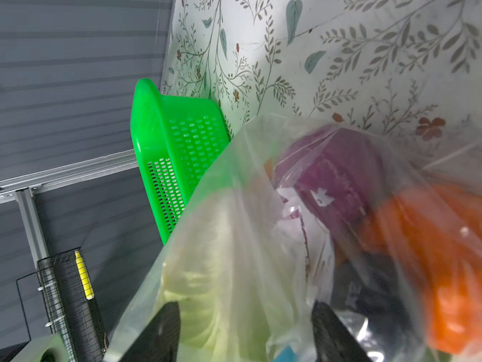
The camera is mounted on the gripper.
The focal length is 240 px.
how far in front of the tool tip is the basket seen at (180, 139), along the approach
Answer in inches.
8 inches
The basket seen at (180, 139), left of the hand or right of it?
left
